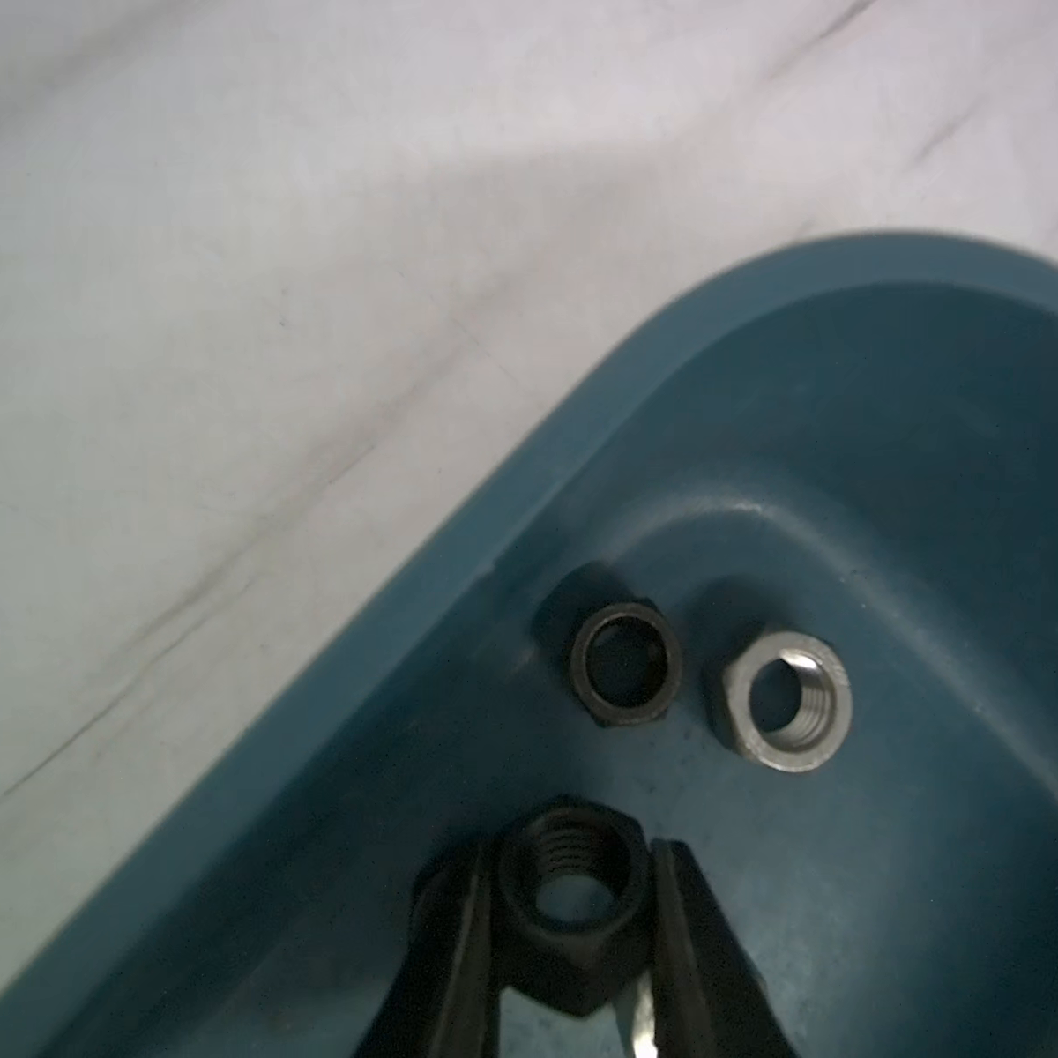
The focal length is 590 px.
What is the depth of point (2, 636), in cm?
10.4
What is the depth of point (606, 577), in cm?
11.4
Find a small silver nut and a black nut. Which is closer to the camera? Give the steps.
Small silver nut: at (794, 747), depth ≈ 10.8 cm
Black nut: at (565, 964), depth ≈ 7.6 cm
Comparison: 7.6 < 10.8
Closer: black nut
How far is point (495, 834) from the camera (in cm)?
10.8
